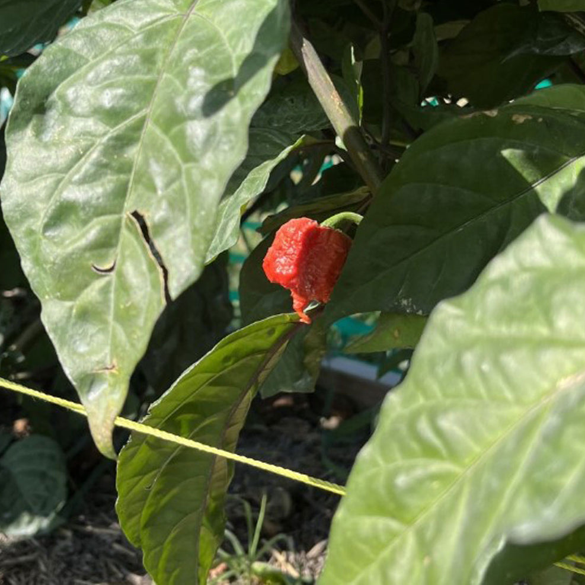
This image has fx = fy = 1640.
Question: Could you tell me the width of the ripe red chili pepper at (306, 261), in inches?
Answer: 1.2 inches

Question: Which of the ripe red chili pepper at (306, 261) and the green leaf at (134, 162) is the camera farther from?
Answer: the ripe red chili pepper

